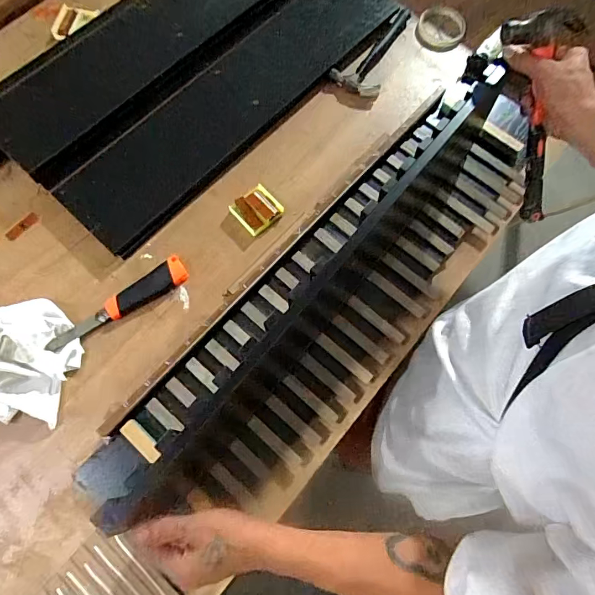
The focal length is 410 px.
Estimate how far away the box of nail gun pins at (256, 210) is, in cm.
66.5
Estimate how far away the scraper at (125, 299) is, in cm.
60.9
